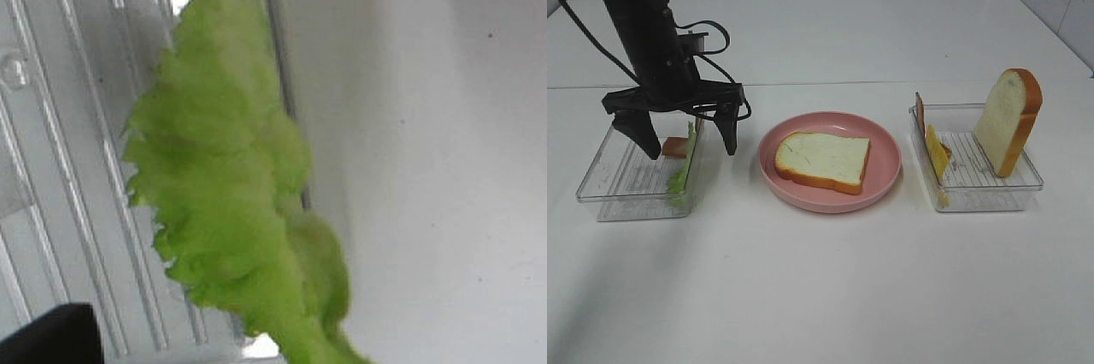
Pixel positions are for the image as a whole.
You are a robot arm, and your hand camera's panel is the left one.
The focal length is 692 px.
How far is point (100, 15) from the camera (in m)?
0.16
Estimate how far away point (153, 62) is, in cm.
16.8
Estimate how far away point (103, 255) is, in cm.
18.5
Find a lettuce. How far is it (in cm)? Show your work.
Position in the image: (236, 225)
Endpoints: (180, 285), (335, 236)
Apparent size = sqrt((335 - 180)^2 + (285 - 236)^2) = 163 px
True size: about 4.4 cm
Depth = focal length * true size / apparent size = 692 * 4.4 / 163 = 18.7 cm
